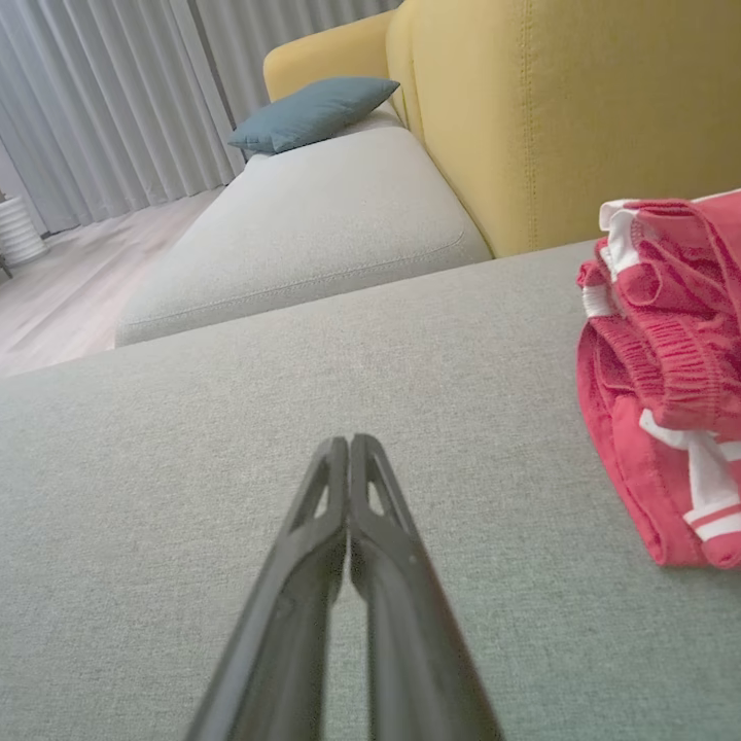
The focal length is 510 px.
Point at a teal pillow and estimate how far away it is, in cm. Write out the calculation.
Location: (336, 101)
Endpoints: (242, 149), (381, 79)
Span in the image = √((381 − 242)² + (149 − 79)²) = 156 px
True span ≈ 51.9 cm
Distance = focal length × true span ÷ span in the image = 510 × 51.9 ÷ 156 = 169.7 cm
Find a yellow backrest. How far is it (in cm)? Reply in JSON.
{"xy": [583, 101], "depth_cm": 49.5}
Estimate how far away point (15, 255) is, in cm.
310.5
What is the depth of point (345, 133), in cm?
162.3
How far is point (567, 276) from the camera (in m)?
0.398
